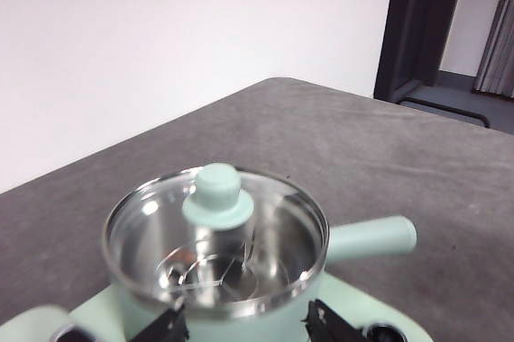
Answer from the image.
The mint-green knob at column 217, row 206 is located 156 millimeters from the end effector's fingertips.
